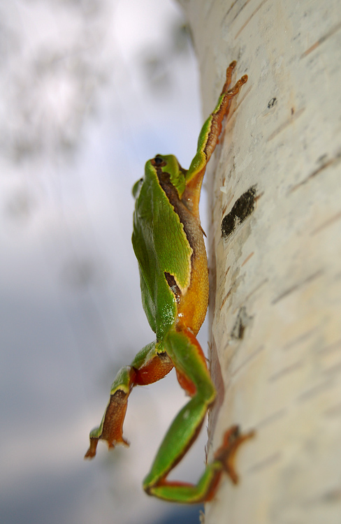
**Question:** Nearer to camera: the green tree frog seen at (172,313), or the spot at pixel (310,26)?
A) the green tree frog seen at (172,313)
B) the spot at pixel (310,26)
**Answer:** B

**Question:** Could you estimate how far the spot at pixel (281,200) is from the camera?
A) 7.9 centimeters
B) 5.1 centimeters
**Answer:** A

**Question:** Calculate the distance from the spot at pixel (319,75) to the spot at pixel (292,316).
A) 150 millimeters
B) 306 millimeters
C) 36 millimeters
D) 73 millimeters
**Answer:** C

